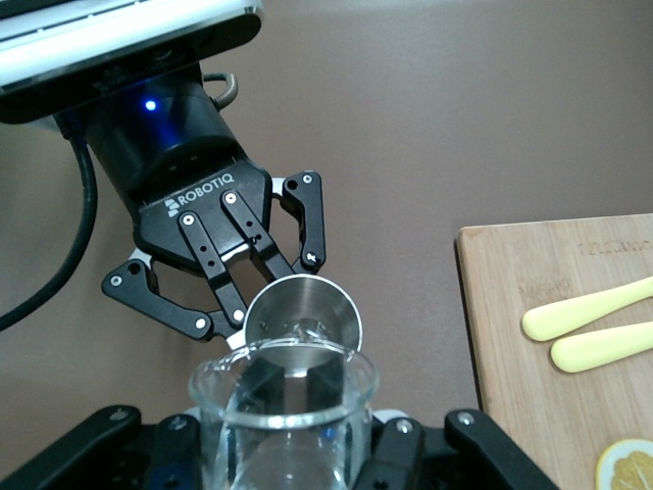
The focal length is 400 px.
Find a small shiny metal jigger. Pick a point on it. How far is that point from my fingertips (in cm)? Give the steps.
Where the fingertips would meet: at (303, 390), depth ~ 16.4 cm
Small shiny metal jigger: at (304, 306), depth ~ 18.7 cm
Forward = object depth - fingertip depth = 18.7 - 16.4 = 2.3 cm
Right of the fingertips ~ -0.1 cm
Down from the fingertips ~ -3.1 cm
Total distance = sqrt(forward**2 + right**2 + down**2) = sqrt(2.3**2 + (-0.1)**2 + (-3.1)**2) = 3.9 cm
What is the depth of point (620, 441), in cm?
23.9
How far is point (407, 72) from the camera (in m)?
0.404
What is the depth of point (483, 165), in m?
0.350
